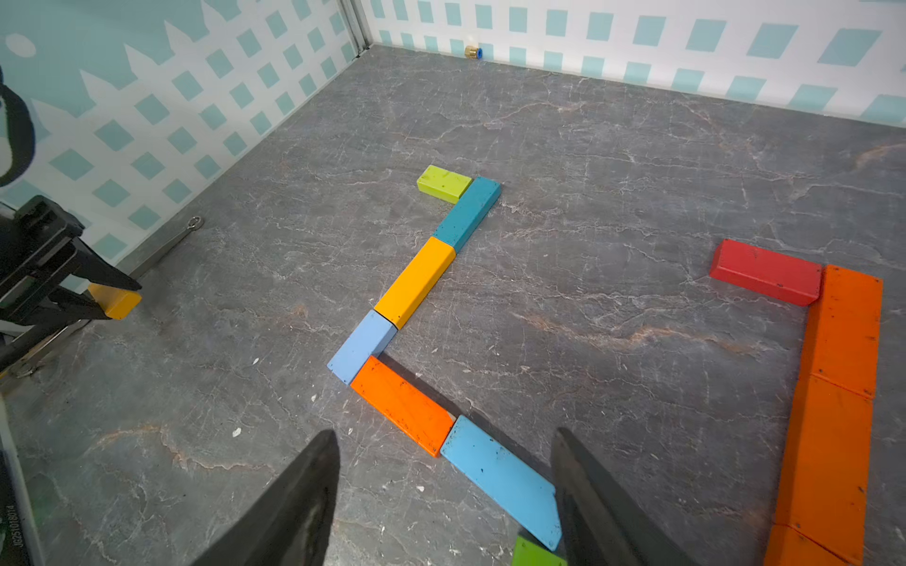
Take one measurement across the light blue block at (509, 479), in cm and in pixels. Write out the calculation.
Physical size: about 3.0 cm
Edge pixels: (492, 499), (524, 463)
Size in pixels = sqrt((524 - 492)^2 + (499 - 463)^2) = 48 px
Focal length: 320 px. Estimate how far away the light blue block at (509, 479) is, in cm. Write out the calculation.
Distance from the camera = focal length * physical size / size in pixels = 320 * 3.0 / 48 = 20.0 cm
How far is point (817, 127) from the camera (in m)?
0.31
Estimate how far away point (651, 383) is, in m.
0.23
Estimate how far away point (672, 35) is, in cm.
38.2
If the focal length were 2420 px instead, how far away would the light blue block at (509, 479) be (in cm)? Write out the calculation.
Distance from the camera = focal length * physical size / size in pixels = 2420 * 3.0 / 48 = 151.2 cm
